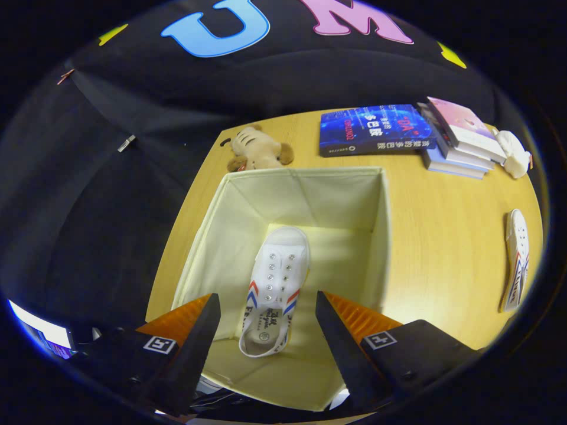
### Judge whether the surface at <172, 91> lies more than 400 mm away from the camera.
Yep

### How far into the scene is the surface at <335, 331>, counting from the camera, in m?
Roughly 0.091 m.

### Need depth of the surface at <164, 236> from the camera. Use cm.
The camera is 81.8 cm from the surface at <164, 236>.

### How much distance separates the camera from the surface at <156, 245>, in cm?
The surface at <156, 245> sits about 77.3 cm away.

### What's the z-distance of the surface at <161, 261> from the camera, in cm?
45.2 cm or so.

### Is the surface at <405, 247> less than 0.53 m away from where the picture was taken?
Yep

